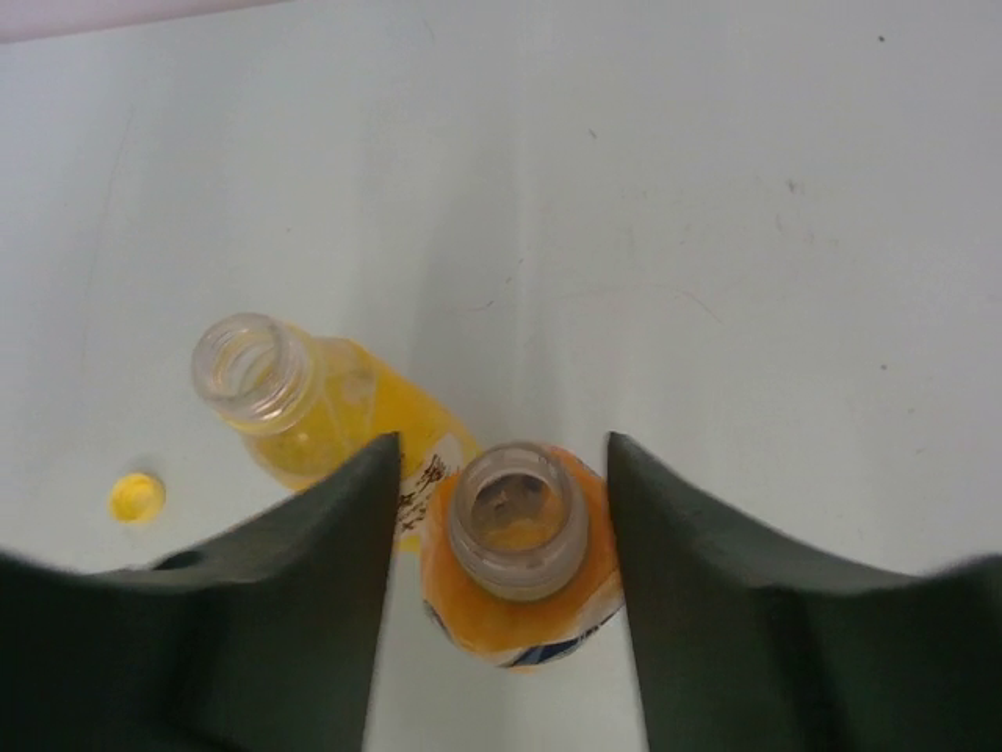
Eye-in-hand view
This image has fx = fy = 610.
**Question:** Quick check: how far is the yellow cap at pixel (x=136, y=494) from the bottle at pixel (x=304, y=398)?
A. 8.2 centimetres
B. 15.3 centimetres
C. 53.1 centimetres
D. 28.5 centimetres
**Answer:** D

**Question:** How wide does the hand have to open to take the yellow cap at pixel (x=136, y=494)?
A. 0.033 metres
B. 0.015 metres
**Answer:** A

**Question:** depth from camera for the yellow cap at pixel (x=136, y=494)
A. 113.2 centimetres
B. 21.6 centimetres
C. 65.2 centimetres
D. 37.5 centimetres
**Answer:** D

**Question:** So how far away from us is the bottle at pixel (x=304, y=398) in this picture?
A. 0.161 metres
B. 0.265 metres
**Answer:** A

